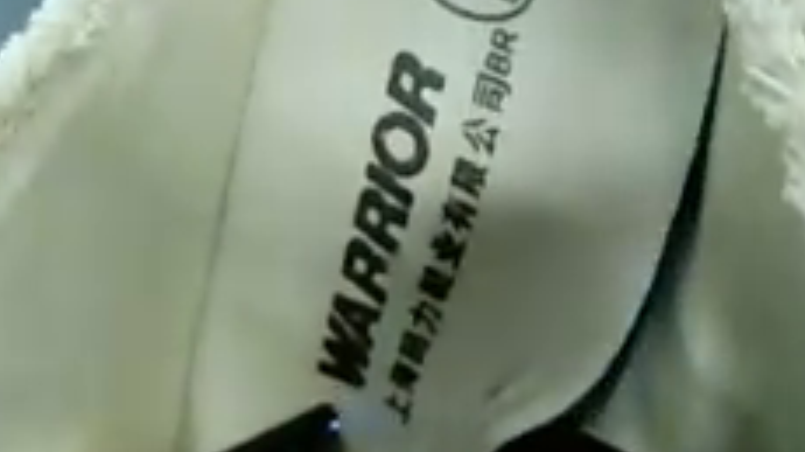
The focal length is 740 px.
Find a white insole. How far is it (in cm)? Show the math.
Location: (484, 61)
Edges: (233, 185), (643, 302)
Size in the image = √((643 − 233)² + (302 − 185)²) = 426 px
True size ≈ 5.6 cm
Depth = focal length × true size / size in the image = 740 × 5.6 / 426 = 9.7 cm
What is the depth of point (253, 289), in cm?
10.1
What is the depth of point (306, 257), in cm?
9.8
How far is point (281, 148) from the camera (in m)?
0.096
